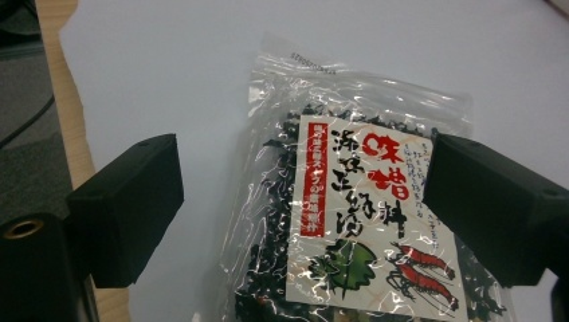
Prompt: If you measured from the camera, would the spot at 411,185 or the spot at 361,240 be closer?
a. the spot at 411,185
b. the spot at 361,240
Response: b

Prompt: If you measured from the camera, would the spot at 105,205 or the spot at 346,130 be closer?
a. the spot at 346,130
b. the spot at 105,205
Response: b

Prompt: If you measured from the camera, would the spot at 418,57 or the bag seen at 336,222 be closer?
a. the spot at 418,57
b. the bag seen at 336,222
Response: b

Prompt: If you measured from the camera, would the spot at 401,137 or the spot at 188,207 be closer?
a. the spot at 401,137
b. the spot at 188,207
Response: b

